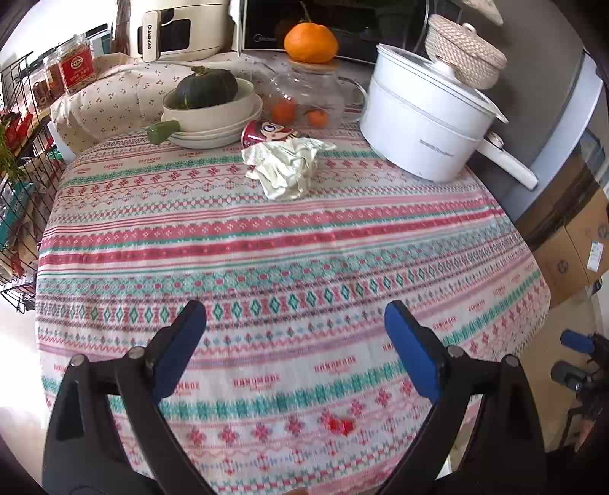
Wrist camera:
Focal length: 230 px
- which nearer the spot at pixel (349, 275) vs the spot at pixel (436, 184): The spot at pixel (349, 275)
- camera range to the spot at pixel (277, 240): 252 mm
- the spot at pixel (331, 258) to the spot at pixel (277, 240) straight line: 61 mm
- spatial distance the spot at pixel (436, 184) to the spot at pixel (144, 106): 585 mm
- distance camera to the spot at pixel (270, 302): 213 mm
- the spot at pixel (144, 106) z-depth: 346 mm
